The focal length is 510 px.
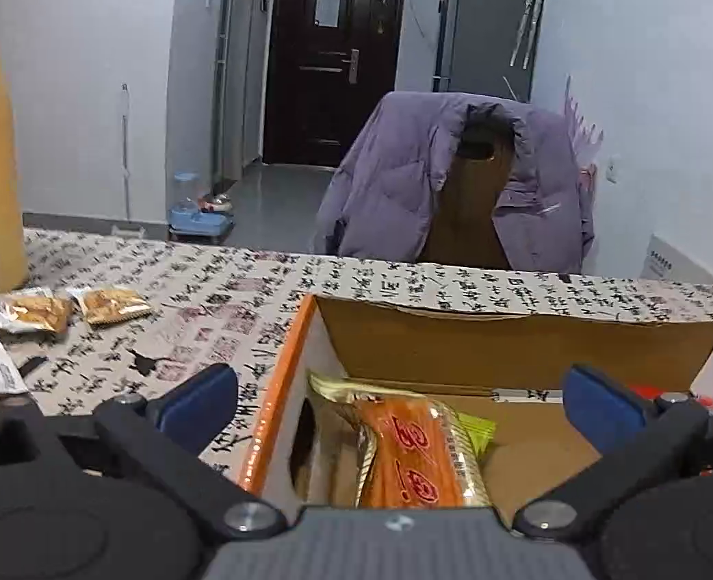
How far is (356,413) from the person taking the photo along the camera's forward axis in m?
0.255

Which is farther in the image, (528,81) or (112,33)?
(528,81)

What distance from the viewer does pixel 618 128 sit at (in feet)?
5.439

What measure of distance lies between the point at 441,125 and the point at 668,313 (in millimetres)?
696

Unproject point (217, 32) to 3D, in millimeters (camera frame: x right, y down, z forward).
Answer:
(-946, -1651, 2962)

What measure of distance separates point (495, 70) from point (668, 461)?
3025 millimetres

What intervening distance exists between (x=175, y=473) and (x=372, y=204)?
104.2cm

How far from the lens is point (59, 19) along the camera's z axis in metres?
2.160

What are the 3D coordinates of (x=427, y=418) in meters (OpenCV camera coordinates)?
(0.038, 0.070, 0.273)

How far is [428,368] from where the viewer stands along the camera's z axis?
0.352 m

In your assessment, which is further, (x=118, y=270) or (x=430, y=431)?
(x=118, y=270)

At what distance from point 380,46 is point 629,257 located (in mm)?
3455

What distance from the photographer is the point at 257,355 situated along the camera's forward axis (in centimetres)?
39.1

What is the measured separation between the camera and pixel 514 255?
109.0 cm

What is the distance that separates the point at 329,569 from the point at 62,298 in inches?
18.43

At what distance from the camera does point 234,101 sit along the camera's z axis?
3626 mm

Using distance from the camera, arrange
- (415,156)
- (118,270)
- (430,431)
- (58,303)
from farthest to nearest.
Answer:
(415,156) > (118,270) > (58,303) > (430,431)

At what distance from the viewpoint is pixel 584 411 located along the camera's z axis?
0.119 m

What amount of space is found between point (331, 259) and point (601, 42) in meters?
1.845

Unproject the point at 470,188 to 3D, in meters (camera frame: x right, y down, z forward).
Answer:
(0.251, -0.223, 1.100)

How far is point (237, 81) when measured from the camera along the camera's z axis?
11.926 ft

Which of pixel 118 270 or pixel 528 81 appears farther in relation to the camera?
pixel 528 81

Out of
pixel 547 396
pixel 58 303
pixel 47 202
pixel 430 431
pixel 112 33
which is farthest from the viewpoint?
pixel 47 202
